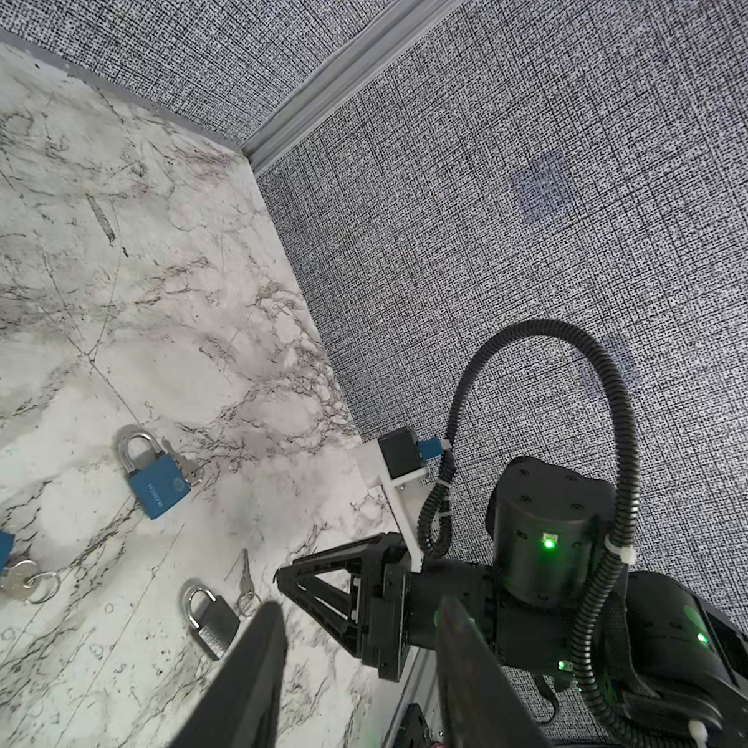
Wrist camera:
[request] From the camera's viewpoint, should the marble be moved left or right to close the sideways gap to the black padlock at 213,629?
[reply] Right.
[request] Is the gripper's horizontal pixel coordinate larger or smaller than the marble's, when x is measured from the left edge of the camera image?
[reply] Larger.
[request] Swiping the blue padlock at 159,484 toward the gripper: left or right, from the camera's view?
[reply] Right.
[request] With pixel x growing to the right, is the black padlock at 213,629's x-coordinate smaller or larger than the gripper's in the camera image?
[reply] Smaller.
